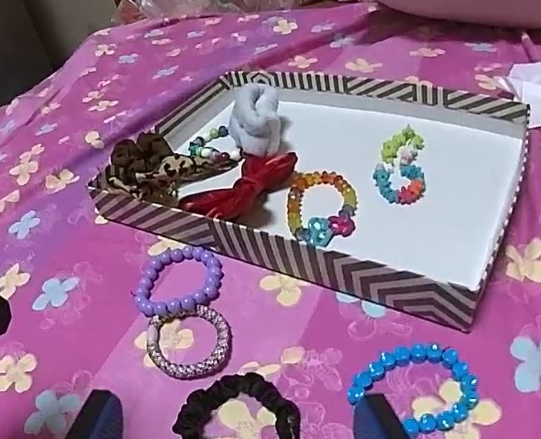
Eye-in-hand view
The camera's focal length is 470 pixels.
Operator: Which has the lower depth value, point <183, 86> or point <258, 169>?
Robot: point <258, 169>
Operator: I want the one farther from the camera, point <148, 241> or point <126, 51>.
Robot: point <126, 51>
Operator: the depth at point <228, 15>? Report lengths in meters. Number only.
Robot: 0.884
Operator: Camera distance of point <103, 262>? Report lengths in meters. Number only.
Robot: 0.367
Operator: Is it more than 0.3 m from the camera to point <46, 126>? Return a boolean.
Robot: True
